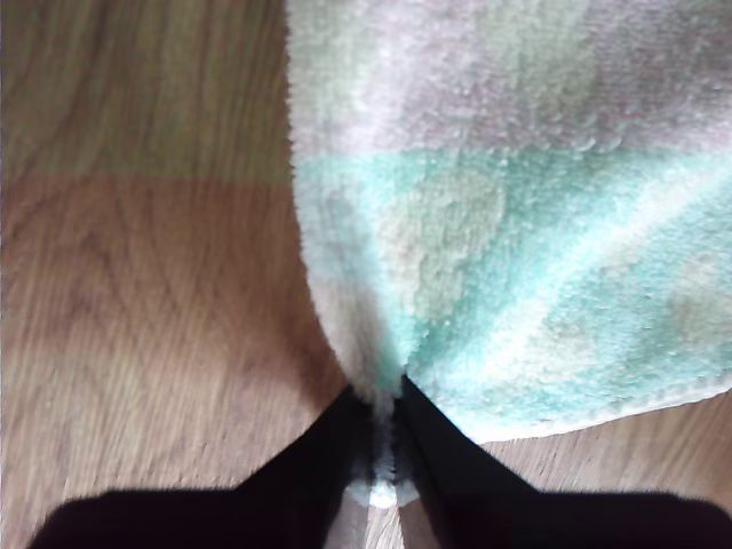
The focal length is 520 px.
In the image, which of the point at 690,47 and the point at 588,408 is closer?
the point at 690,47

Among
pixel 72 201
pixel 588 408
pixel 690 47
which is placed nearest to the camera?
pixel 72 201

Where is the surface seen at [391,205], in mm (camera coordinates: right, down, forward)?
(4, -15, 111)

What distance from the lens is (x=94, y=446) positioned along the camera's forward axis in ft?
0.373

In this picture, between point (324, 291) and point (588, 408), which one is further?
point (588, 408)

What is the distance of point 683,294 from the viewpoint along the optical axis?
0.143 metres

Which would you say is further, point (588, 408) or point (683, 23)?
point (588, 408)

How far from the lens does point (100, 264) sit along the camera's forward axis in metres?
0.102

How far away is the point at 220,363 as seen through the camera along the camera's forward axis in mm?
118

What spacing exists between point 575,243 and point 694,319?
0.170 ft

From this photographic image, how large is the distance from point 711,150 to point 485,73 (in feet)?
0.210

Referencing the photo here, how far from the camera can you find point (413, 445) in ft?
0.302

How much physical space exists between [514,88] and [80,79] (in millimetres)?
83

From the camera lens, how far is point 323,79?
10.1 cm

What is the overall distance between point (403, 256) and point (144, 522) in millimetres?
75

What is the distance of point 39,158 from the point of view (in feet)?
0.304

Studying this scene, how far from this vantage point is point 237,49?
0.098 metres

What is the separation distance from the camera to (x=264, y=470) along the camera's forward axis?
0.273ft

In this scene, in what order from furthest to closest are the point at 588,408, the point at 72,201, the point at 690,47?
the point at 588,408
the point at 690,47
the point at 72,201

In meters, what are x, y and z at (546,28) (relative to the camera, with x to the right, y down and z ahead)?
(0.036, -0.051, 0.107)

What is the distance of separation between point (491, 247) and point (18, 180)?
9.5 centimetres

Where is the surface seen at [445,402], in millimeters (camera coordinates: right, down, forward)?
(18, 31, 130)
